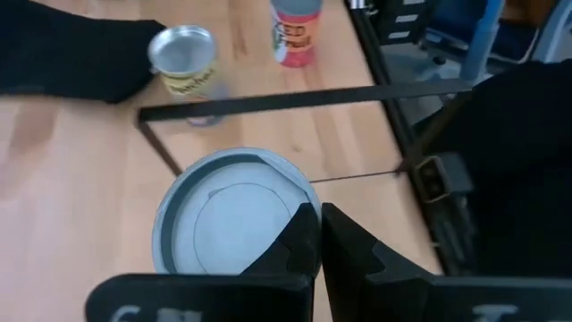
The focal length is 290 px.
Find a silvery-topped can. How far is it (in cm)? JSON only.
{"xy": [181, 53], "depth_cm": 29.6}
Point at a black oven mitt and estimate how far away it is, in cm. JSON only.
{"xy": [74, 56], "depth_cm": 38.3}
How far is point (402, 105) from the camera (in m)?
0.387
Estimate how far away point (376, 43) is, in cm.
43.6
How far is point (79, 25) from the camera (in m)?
0.418
